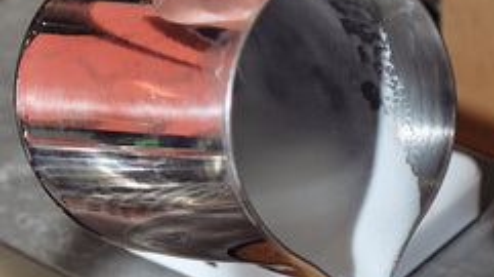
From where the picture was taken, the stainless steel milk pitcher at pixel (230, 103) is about 40.5 centimetres away.
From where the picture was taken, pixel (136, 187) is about 43.5 centimetres away.
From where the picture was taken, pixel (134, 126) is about 42.2 centimetres away.
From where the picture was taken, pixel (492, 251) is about 67.4 centimetres away.
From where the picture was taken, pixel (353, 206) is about 47.4 centimetres away.
